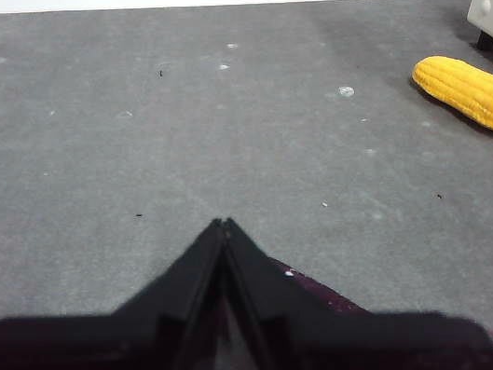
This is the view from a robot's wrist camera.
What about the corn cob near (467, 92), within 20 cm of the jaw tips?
no

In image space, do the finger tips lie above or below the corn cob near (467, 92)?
below

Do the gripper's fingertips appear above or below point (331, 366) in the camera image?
above

